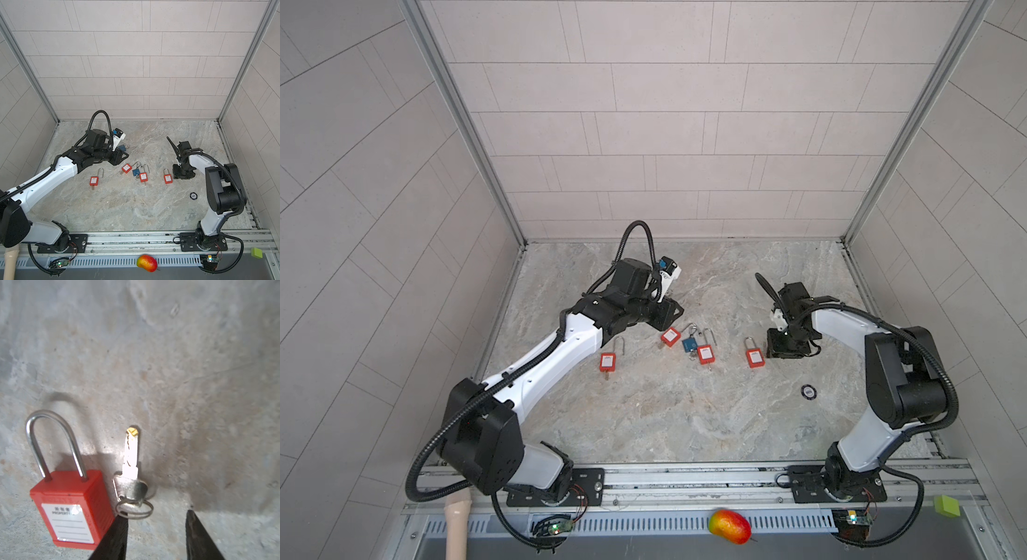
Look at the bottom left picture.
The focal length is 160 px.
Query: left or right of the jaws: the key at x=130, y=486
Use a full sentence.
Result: With respect to the fingers, the key at x=130, y=486 is located on the left.
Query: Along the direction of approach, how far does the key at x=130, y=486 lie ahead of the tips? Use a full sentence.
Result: To be level with the key at x=130, y=486, the gripper must still advance 14 mm.
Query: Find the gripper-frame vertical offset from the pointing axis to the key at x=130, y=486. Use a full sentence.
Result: In the gripper's frame, the key at x=130, y=486 sits relative to its pointing line, up or down, at 12 mm up.
